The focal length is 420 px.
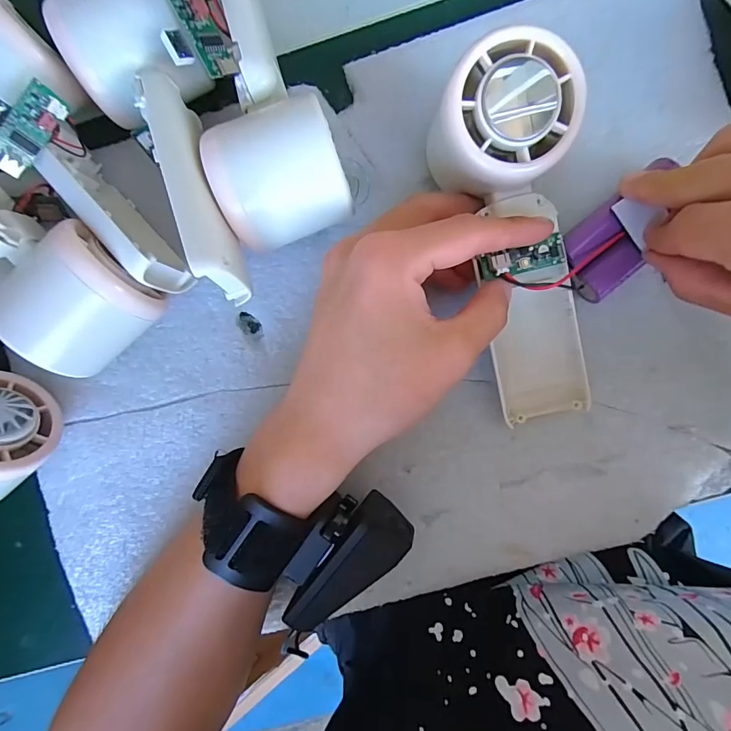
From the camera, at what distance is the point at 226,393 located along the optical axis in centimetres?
22.7

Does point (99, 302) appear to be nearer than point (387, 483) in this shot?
Yes

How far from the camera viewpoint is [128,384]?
229 millimetres

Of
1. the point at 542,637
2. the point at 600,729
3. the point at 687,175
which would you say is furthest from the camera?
the point at 542,637

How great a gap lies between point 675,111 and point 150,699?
1.212ft

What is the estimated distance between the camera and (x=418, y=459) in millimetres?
223

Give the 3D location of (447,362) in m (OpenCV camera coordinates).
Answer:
(0.032, -0.001, 0.163)

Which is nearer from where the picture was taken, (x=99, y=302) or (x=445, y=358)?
(x=445, y=358)

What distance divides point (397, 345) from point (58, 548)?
229 mm

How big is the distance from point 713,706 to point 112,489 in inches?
11.35

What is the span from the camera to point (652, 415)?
0.215m

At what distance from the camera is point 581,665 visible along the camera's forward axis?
19.5 centimetres

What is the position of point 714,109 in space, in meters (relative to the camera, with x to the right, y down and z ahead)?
(0.174, -0.128, 0.208)

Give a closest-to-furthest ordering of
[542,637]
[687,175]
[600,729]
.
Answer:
1. [687,175]
2. [600,729]
3. [542,637]

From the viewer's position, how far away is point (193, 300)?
0.229 m

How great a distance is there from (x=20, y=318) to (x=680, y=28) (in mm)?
343

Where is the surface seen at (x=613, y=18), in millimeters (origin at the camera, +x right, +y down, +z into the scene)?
(125, -175, 210)

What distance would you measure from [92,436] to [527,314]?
241mm

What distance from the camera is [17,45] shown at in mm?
190

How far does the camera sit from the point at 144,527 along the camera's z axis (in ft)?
0.765

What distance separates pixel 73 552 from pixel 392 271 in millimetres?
238

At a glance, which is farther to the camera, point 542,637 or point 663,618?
point 542,637

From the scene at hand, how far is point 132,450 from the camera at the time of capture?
0.228m
